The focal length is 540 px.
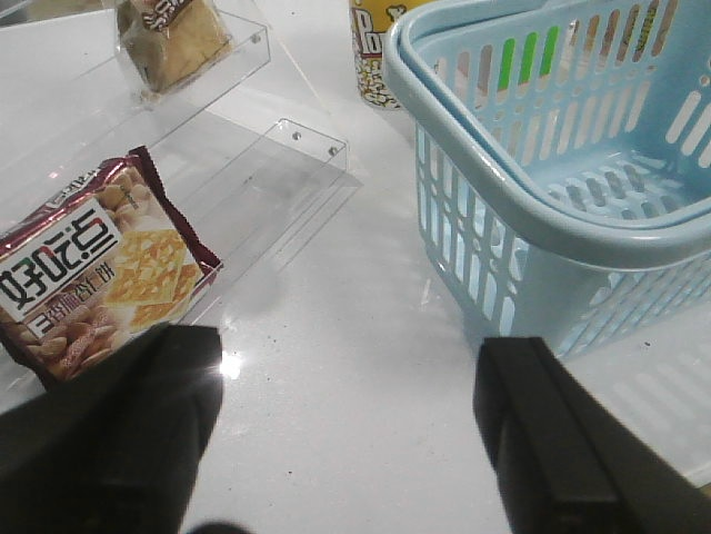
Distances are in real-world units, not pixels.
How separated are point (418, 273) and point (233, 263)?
15.7cm

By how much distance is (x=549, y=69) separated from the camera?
0.437 m

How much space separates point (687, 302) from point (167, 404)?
1.404 ft

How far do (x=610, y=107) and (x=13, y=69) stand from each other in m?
0.685

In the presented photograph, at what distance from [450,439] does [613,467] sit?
30.5 centimetres

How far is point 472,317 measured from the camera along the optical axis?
1.343ft

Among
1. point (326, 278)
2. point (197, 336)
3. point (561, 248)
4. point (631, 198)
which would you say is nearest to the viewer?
point (197, 336)

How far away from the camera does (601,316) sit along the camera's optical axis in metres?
0.339

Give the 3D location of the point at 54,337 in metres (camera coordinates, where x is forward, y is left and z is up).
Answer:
(0.340, 0.186, -0.059)

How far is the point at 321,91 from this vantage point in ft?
2.070

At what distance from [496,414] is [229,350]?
34.1 centimetres

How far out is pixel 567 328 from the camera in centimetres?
33.1

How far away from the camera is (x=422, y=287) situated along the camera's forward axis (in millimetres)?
441

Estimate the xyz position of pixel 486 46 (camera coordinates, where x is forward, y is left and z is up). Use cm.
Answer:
(39.0, -9.2, 13.9)

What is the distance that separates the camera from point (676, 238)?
0.233 m

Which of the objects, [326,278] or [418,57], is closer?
[418,57]

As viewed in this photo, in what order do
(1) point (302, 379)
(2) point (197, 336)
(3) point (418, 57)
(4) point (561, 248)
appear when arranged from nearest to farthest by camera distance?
(2) point (197, 336)
(4) point (561, 248)
(3) point (418, 57)
(1) point (302, 379)

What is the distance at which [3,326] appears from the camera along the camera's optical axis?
320 millimetres

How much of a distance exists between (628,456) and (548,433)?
0.011 metres

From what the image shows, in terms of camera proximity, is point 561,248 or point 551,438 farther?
point 561,248

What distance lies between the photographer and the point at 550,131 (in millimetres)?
481

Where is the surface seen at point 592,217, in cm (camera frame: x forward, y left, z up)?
(23.9, -10.3, 1.1)

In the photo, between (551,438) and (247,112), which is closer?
(551,438)
